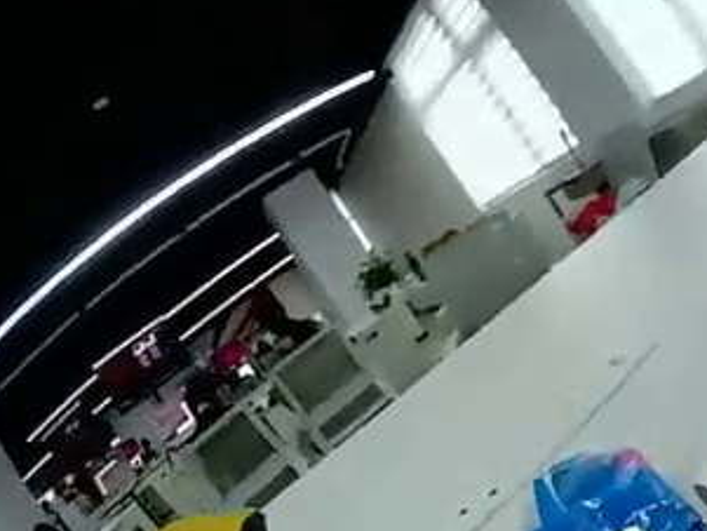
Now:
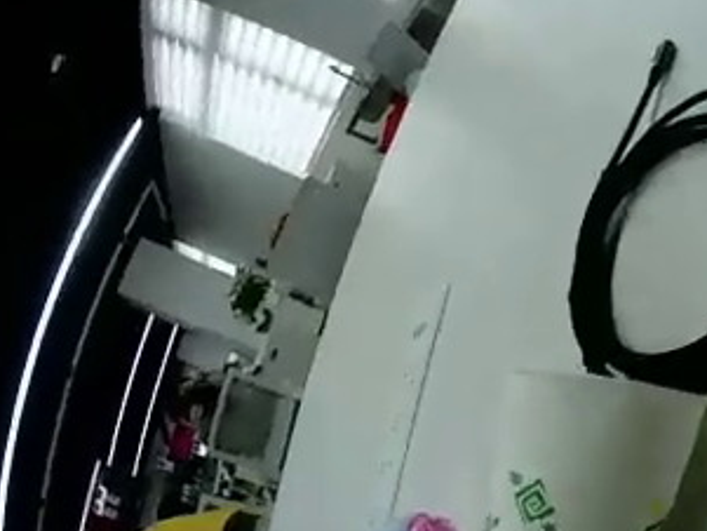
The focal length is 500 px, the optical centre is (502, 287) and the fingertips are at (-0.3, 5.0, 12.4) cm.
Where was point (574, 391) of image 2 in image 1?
out of view
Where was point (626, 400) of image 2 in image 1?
out of view
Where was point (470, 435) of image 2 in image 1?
[647, 435]
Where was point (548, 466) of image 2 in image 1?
out of view
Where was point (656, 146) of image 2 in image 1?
out of view
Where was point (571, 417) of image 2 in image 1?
out of view
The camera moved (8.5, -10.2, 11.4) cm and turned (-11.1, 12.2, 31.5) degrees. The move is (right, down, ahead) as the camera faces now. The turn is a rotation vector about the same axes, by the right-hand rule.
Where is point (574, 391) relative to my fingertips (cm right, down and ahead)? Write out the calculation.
In image 1: out of view, so can't triangulate
Estimated depth ~ 13.0 cm
Right of the camera = (x - centre x) * depth / focal length = (574 - 502) * 13.0 / 500 = 1.9 cm
Down from the camera = (y - centre y) * depth / focal length = (391 - 287) * 13.0 / 500 = 2.7 cm
From the fingertips = (right, down, depth) - fingertips = (1.9, 2.7, 13.0) - (-0.3, 5.0, 12.4) = (2.2, -2.3, 0.6) cm
Between the fingers? no
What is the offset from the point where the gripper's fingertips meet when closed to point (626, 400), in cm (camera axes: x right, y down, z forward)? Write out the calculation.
In image 1: out of view, so can't triangulate
Estimated depth ~ 12.6 cm
Right of the camera ~ 3.3 cm
Down from the camera ~ 3.0 cm
From the fingertips = (right, down, depth) - fingertips = (3.3, 3.0, 12.6) - (-0.3, 5.0, 12.4) = (3.6, -2.0, 0.2) cm
Between the fingers? no
